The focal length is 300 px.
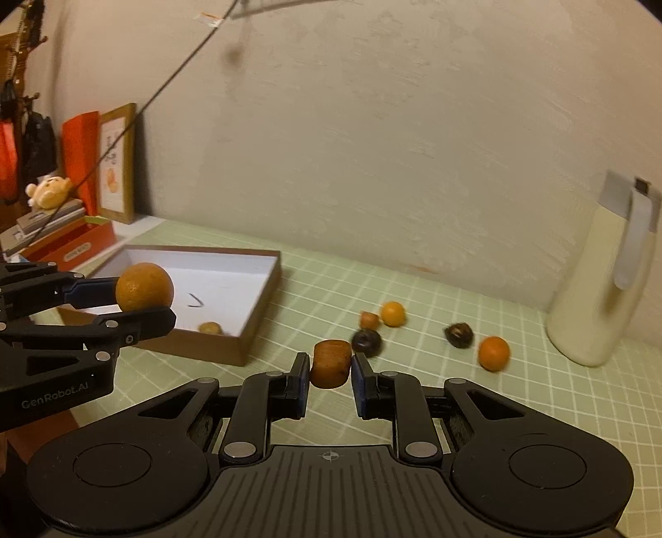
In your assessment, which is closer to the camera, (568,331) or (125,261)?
(568,331)

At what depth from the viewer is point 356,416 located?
289 mm

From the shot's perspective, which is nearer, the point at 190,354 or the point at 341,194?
the point at 190,354

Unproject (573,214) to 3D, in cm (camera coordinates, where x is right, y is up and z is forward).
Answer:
(38.3, 11.1, 37.0)

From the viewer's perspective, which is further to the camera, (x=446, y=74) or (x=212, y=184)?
(x=212, y=184)

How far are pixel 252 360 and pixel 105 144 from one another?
0.882 m

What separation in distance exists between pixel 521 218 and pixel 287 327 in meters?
0.396

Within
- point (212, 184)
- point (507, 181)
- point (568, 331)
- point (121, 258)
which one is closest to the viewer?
point (568, 331)

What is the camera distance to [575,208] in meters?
0.364

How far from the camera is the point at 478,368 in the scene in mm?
343

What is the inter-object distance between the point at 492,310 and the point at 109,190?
104.2cm

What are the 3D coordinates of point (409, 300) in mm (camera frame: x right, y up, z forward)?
(120, -24, 464)

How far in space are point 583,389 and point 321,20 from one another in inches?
27.44

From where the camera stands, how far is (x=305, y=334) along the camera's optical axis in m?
0.395

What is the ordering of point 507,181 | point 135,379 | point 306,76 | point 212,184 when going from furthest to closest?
point 212,184
point 306,76
point 507,181
point 135,379

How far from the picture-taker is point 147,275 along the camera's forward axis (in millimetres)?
166

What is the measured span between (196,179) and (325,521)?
0.767m

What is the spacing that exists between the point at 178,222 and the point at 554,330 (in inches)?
32.46

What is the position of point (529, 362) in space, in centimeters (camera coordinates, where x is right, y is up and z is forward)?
(26.7, -10.4, 34.6)

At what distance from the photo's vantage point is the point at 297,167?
55.1 cm

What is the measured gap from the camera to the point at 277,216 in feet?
2.036

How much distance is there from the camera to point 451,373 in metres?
0.338

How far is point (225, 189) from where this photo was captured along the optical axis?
645 mm
